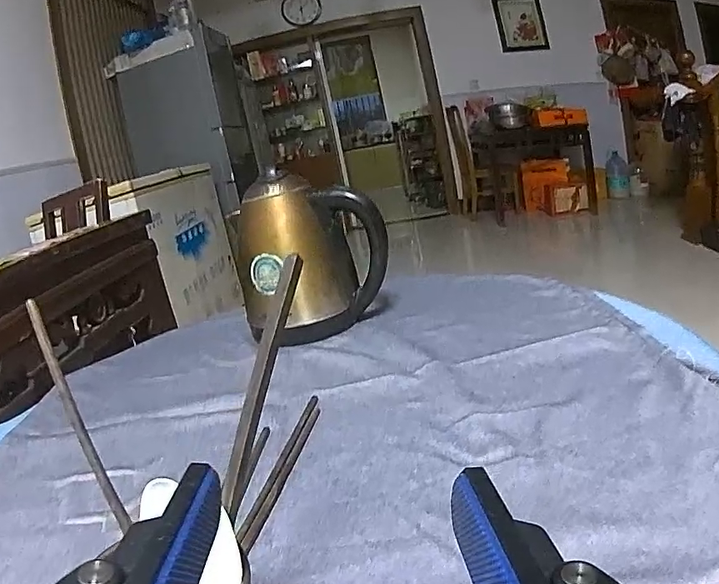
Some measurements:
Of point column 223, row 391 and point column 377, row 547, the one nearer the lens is point column 377, row 547.
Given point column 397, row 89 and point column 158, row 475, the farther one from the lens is point column 397, row 89.
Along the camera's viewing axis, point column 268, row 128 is 468.1 centimetres out.
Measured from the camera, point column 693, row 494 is 26.6 centimetres away.
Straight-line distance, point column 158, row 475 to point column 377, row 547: 22.2 centimetres.
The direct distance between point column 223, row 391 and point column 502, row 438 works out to 31.6 centimetres.
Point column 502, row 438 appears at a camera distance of 38.0 centimetres.
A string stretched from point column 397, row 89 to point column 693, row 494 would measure 497.5 centimetres.
